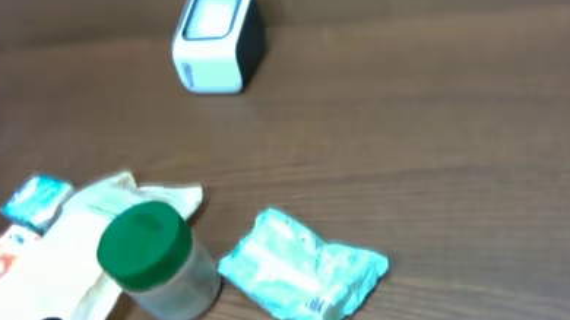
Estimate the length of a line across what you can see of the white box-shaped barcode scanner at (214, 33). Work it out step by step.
Actual span ≈ 10.9 cm
Edges: (174, 33), (263, 33)
Span in pixels = 263 - 174 = 89 px
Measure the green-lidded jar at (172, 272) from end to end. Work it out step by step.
Actual span ≈ 9.9 cm
Edges: (117, 218), (207, 307)
Span in pixels = √((207 - 117)² + (307 - 218)²) = 127 px
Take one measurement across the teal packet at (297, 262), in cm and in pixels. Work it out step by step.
Actual span ≈ 10.5 cm
Edges: (253, 229), (357, 307)
Span in pixels = √((357 - 253)² + (307 - 229)²) = 130 px
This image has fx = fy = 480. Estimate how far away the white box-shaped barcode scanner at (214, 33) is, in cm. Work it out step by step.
Distance = focal length × actual span / span in pixels = 480 × 10.9 / 89 = 58.8 cm
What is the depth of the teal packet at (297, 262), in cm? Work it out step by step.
Distance = focal length × actual span / span in pixels = 480 × 10.5 / 130 = 38.8 cm
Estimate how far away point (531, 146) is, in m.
0.420
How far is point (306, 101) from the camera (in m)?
0.542
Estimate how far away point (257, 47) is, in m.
0.604
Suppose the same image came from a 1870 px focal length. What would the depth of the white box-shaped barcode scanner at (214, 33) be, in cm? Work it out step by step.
Distance = focal length × actual span / span in pixels = 1870 × 10.9 / 89 = 229.0 cm
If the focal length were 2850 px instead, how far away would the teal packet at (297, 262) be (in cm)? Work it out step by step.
Distance = focal length × actual span / span in pixels = 2850 × 10.5 / 130 = 230.2 cm
